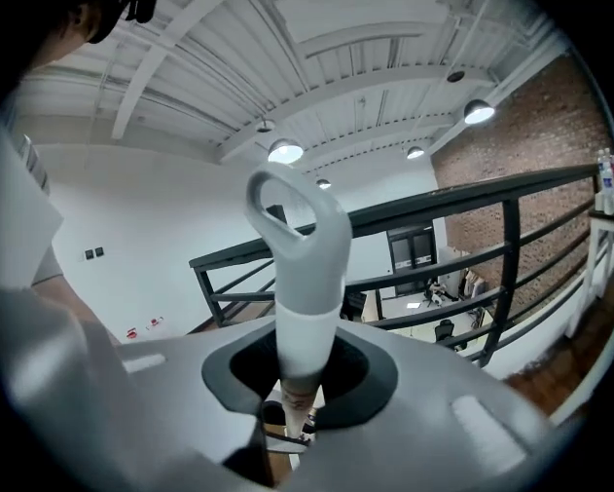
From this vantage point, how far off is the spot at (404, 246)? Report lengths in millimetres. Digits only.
5460

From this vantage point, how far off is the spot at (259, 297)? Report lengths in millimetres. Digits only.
648

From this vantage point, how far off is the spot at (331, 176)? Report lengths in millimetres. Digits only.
5605

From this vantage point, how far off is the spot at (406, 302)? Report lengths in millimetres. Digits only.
5261

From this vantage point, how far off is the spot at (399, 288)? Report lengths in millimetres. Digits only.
5727

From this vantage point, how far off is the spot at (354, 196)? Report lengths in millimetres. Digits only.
5494

